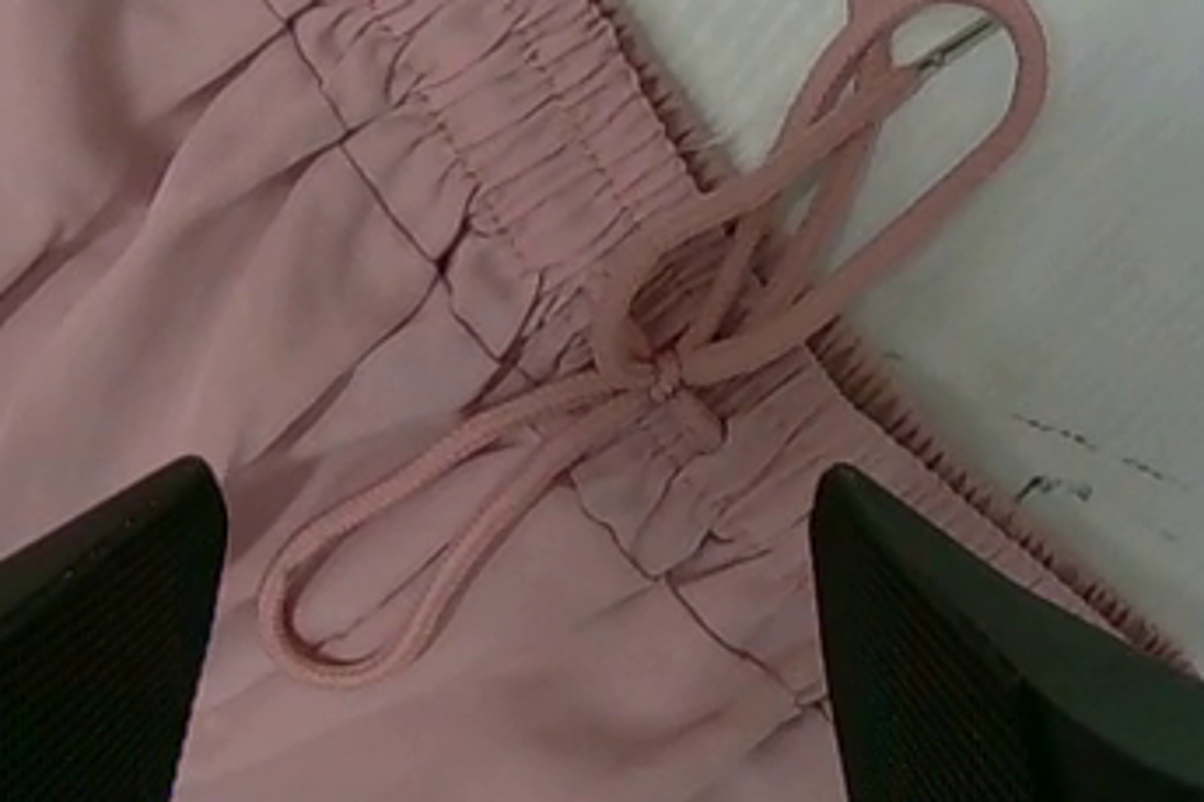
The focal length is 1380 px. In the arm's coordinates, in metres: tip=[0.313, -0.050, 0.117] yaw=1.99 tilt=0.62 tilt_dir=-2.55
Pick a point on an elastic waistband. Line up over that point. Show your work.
Elastic waistband: at (463, 57)
Spot straight below the gripper: (588, 318)
Error right in the image ≈ -0.020 m
Error up in the image ≈ 0.041 m
Image right, in the arm's axes = (cos(yaw), sin(yaw)) = (cos(1.99), sin(1.99)) = (-0.407, 0.913)
Image up, in the arm's axes = (-sin(yaw), cos(yaw)) = (-0.913, -0.407)
Move = error right × image right + error up × image up = -0.020 × (-0.407, 0.913) + 0.041 × (-0.913, -0.407) = (-0.029, -0.035) m
Target = tip + move = (0.313, -0.050) + (-0.029, -0.035) = (0.284, -0.085) m
Distance to move = √((-0.029)² + (-0.035)²) = 0.045 m
Lined up already (within 0.02 m)? 0.045 ≥ 0.02, so no
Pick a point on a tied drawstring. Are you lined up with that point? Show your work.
Tied drawstring: at (796, 127)
Spot straight below the gripper: (588, 318)
Error right in the image ≈ 0.033 m
Error up in the image ≈ 0.029 m
Image right, in the arm's axes = (cos(yaw), sin(yaw)) = (cos(1.99), sin(1.99)) = (-0.407, 0.913)
Image up, in the arm's axes = (-sin(yaw), cos(yaw)) = (-0.913, -0.407)
Move = error right × image right + error up × image up = 0.033 × (-0.407, 0.913) + 0.029 × (-0.913, -0.407) = (-0.040, 0.018) m
Target = tip + move = (0.313, -0.050) + (-0.040, 0.018) = (0.273, -0.032) m
Distance to move = √((-0.040)² + 0.018²) = 0.044 m
Lined up (within 0.02 m)? 0.044 ≥ 0.02, so no
